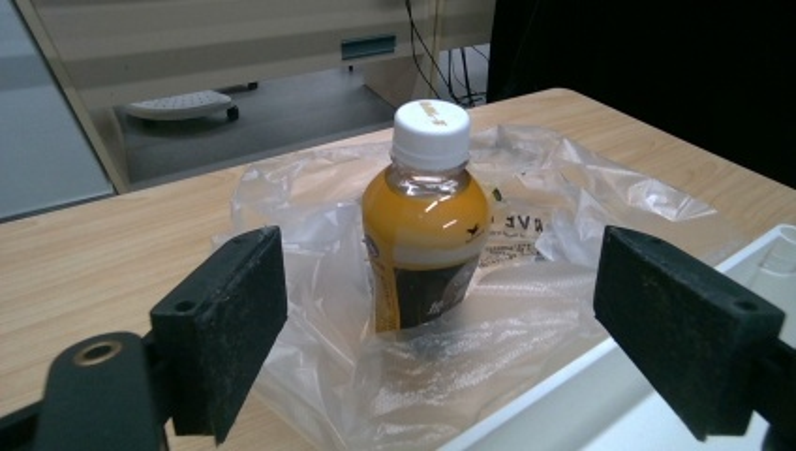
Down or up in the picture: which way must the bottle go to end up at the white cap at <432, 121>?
up
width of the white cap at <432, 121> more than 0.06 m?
nope
